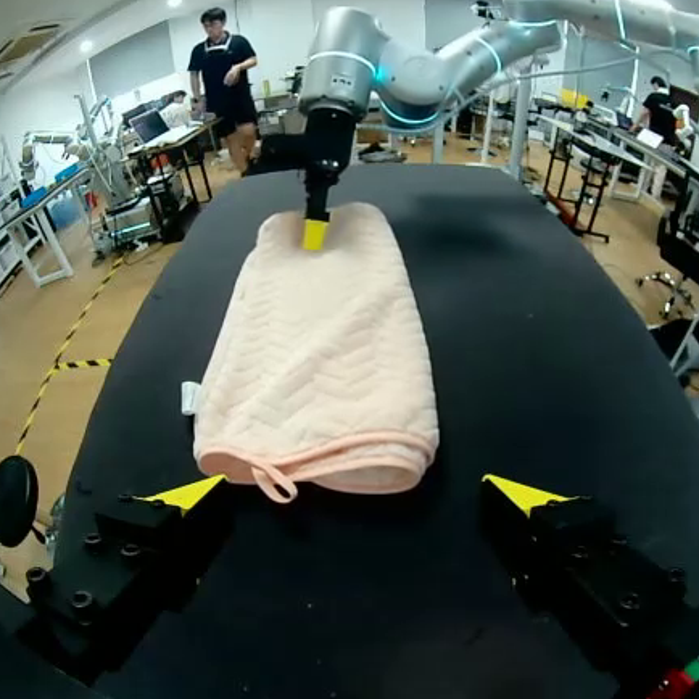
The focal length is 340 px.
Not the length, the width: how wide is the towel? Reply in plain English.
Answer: Measured across, the towel comes to 7.1 in.
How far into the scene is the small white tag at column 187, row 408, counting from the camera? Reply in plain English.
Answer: The small white tag at column 187, row 408 has a depth from the camera of 10.9 in.
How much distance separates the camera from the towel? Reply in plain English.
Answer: The towel is at a depth of 9.7 in.
